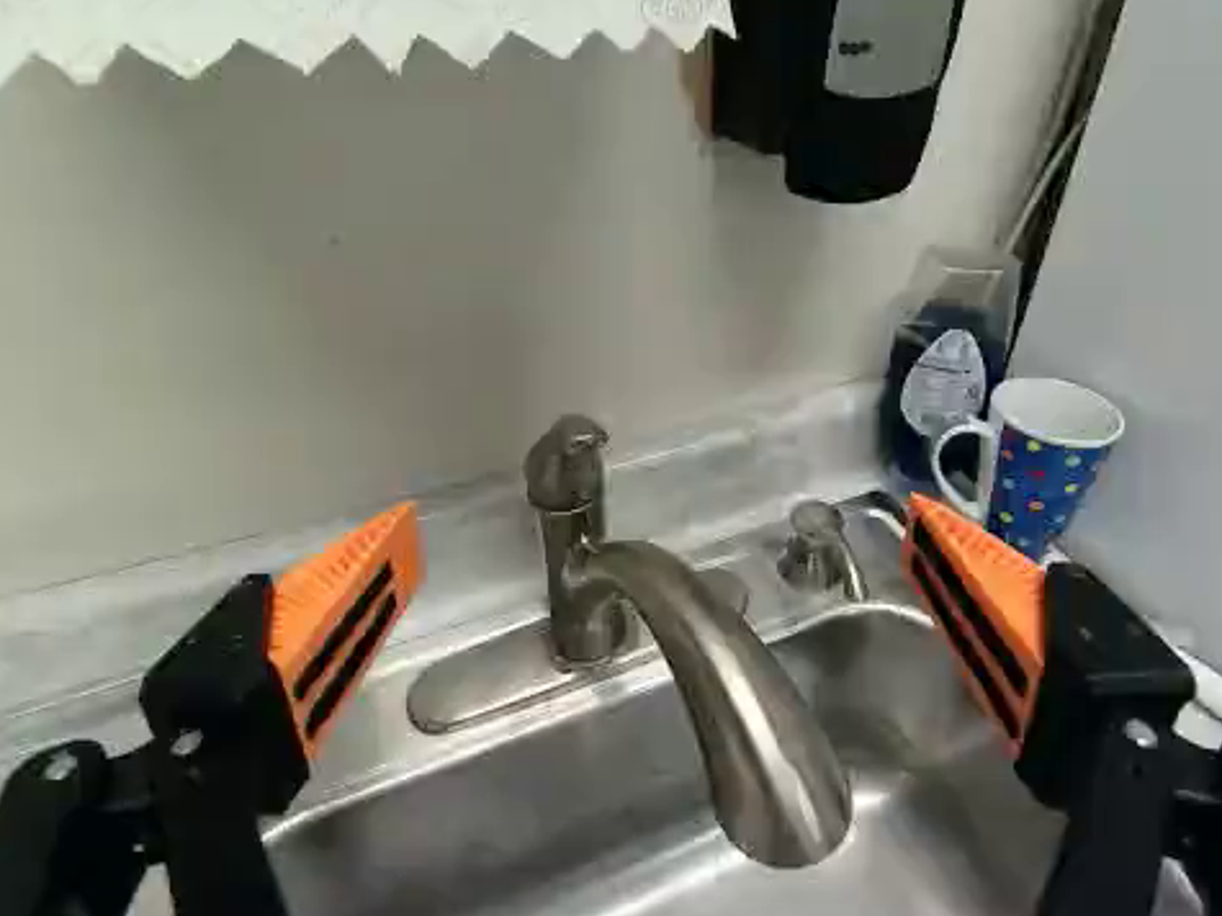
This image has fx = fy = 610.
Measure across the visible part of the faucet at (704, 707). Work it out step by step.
True size ~ 23.6 cm
Endpoints: (525, 471), (817, 857)
Apparent size = sqrt((817 - 525)**2 + (857 - 471)**2) = 484 px
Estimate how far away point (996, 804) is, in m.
0.459
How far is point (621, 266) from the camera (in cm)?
44.4
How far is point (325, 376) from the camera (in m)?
0.409
